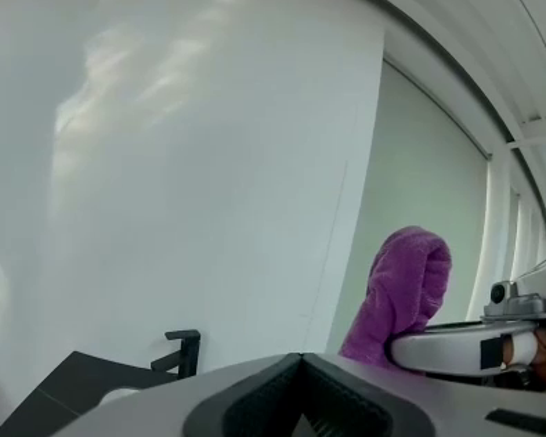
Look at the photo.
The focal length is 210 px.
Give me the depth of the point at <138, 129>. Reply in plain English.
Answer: 25.3 in from the camera.
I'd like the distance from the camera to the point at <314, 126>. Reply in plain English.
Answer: Depth: 31.5 in.
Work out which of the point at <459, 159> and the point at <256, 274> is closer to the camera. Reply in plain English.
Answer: Closer: the point at <256, 274>
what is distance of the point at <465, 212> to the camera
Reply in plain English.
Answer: Its depth is about 54.2 in.
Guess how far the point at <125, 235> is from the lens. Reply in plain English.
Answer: Around 23.9 in.
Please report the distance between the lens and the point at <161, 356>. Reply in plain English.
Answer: Roughly 23.1 in.
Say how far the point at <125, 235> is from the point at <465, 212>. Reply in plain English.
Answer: Roughly 88.5 in in a straight line.
